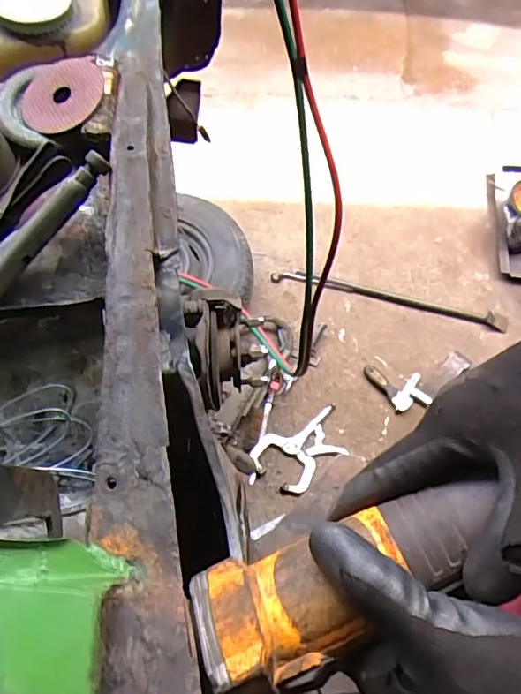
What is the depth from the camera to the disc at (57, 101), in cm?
40.2
